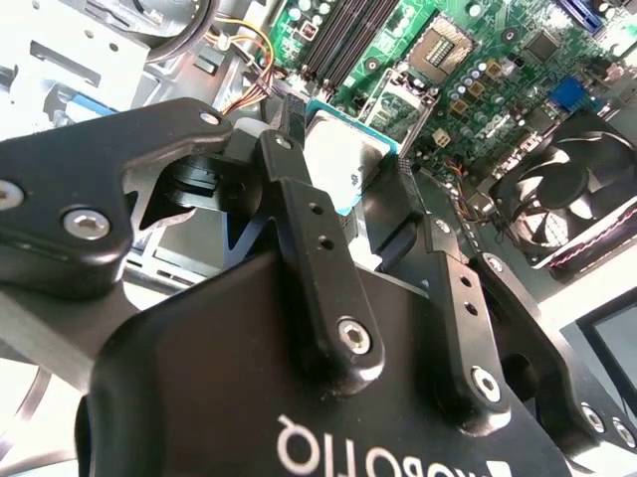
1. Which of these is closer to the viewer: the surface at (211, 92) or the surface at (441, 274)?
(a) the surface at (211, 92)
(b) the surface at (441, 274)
b
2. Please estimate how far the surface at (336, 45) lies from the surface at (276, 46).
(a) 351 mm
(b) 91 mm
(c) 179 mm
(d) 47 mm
d
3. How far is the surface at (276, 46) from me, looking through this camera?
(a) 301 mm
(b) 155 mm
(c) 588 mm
a
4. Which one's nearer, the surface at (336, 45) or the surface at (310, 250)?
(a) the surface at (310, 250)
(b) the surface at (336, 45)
a
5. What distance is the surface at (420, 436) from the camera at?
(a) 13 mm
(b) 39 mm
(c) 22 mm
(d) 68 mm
d
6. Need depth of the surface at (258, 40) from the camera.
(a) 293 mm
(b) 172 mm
a
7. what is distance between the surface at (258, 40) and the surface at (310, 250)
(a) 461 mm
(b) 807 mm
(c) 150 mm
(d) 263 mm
d
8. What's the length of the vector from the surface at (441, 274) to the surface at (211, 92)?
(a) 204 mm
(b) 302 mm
a
